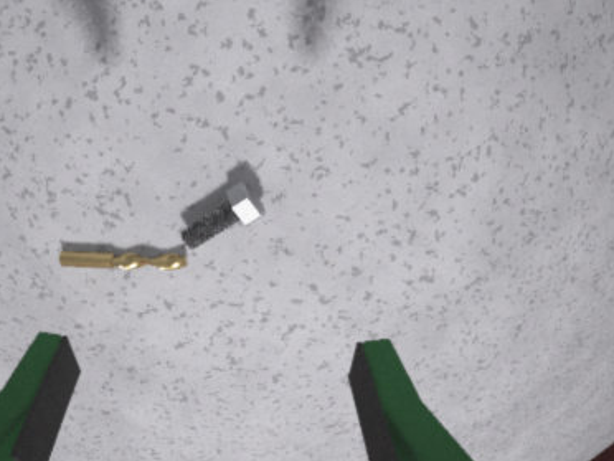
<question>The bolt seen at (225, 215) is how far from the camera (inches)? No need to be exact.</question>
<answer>7</answer>
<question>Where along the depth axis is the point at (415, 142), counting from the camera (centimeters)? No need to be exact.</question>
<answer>20</answer>
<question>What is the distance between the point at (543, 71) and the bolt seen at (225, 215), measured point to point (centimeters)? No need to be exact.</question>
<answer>20</answer>
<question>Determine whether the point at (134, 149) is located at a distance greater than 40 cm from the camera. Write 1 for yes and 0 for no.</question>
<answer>0</answer>
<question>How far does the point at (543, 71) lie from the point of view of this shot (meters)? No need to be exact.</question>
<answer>0.19</answer>
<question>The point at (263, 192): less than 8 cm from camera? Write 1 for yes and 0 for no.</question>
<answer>0</answer>
